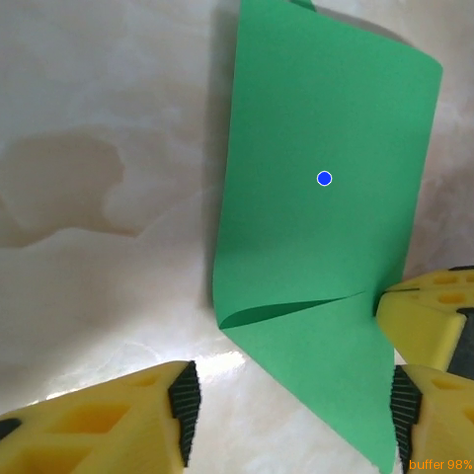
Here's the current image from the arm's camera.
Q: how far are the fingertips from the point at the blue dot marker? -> ~7.5 cm.
